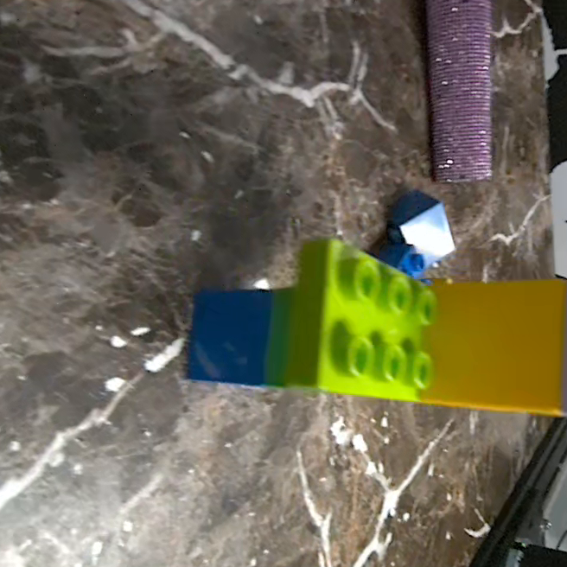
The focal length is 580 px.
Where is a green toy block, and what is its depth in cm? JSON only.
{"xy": [361, 309], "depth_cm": 13.6}
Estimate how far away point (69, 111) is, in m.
0.178
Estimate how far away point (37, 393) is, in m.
0.171
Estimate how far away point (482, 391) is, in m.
0.151
